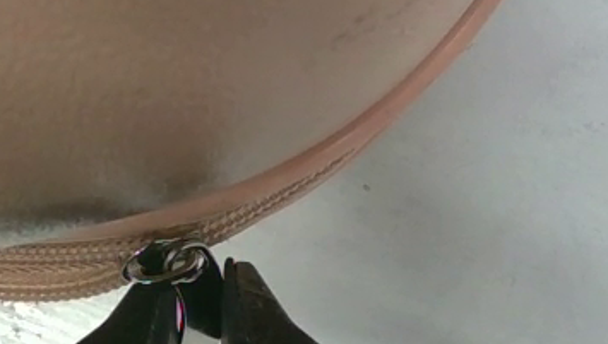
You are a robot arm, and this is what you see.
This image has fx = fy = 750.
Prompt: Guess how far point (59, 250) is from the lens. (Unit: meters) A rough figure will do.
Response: 0.13

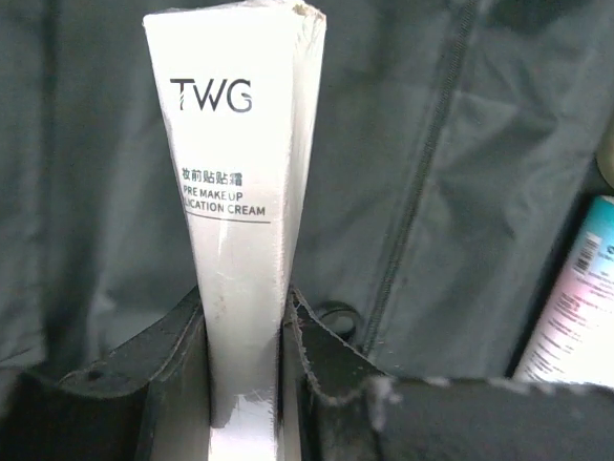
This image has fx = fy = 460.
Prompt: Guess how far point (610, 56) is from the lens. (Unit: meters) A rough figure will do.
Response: 0.20

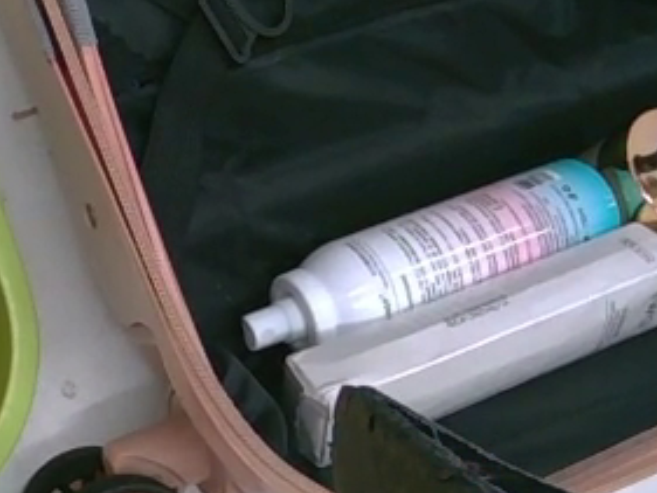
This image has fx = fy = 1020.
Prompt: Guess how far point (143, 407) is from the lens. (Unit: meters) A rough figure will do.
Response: 0.38

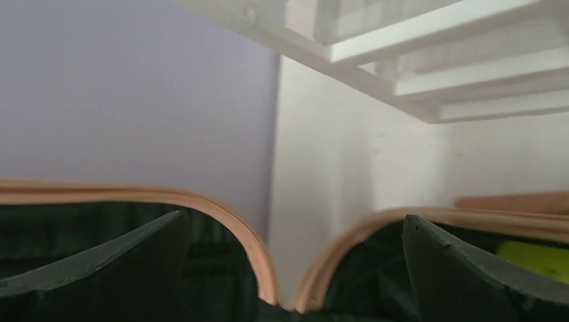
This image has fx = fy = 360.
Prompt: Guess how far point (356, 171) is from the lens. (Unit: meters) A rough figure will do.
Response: 0.37

